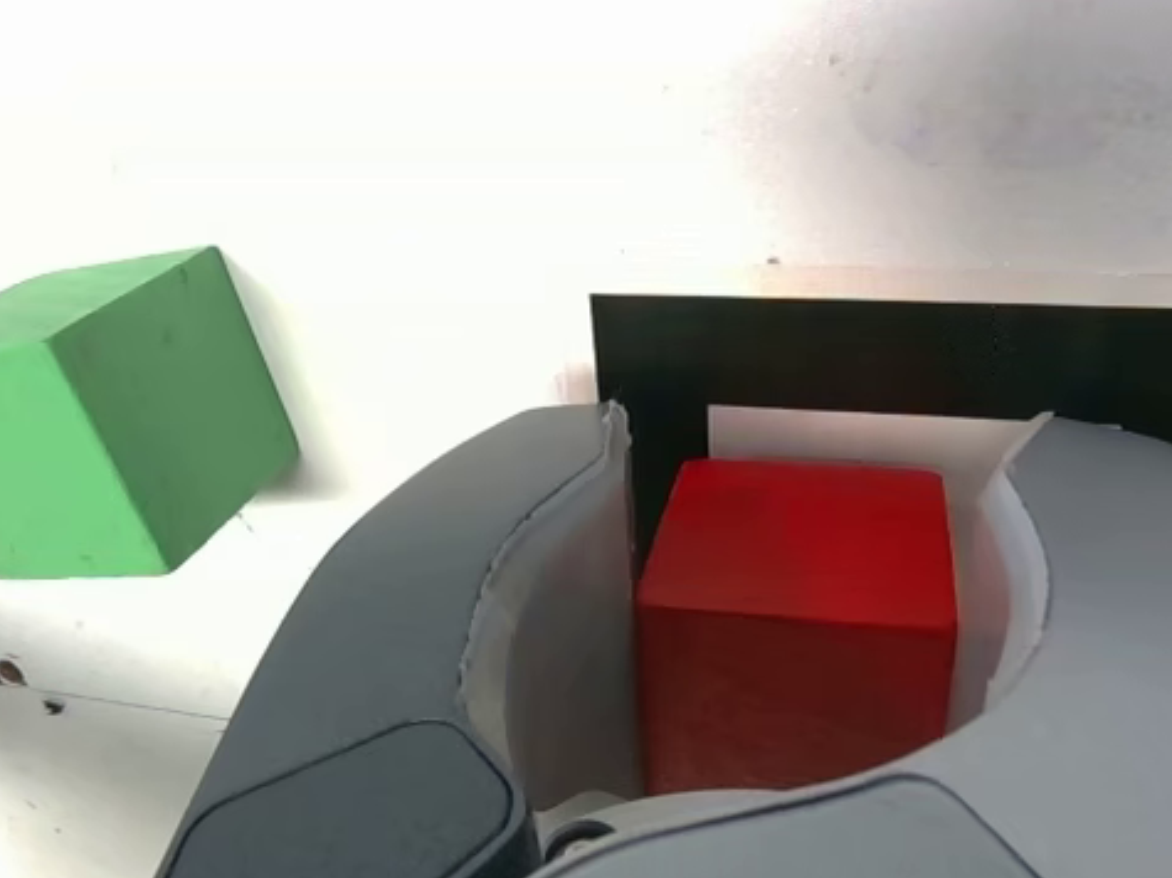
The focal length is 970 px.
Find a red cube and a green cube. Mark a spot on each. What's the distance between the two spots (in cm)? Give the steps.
Red cube: at (798, 610), depth: about 11.8 cm
Green cube: at (90, 415), depth: about 13.5 cm
Difference in the image plane: about 10.0 cm
Depth difference = 13.5 - 11.8 = 1.7 cm
Total distance = sqrt(difference in the image plane^2 + depth difference^2) = sqrt(10.0^2 + 1.7^2) = 10.1 cm
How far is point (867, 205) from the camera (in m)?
0.13
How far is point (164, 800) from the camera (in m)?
0.26
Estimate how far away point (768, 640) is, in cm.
11.9
